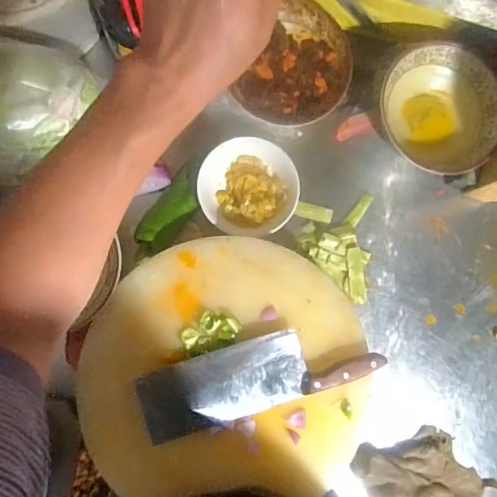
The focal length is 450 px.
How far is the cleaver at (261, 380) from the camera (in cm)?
61.8
